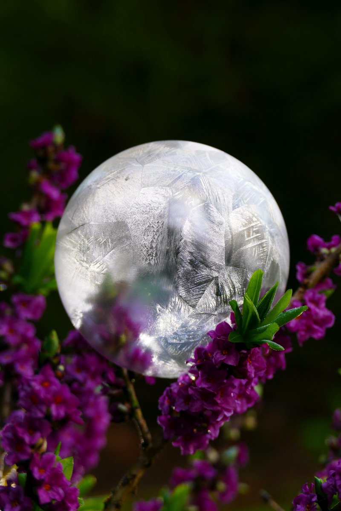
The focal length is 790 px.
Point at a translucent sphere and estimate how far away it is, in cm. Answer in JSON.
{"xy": [165, 251], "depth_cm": 23.9}
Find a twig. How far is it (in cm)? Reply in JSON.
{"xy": [137, 411], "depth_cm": 28.0}
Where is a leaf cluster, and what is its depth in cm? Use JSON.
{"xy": [261, 314], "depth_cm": 23.7}
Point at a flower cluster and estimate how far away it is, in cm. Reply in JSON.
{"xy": [215, 389], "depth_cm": 24.0}
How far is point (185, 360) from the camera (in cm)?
26.0
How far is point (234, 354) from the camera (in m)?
0.236
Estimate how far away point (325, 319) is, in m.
0.272
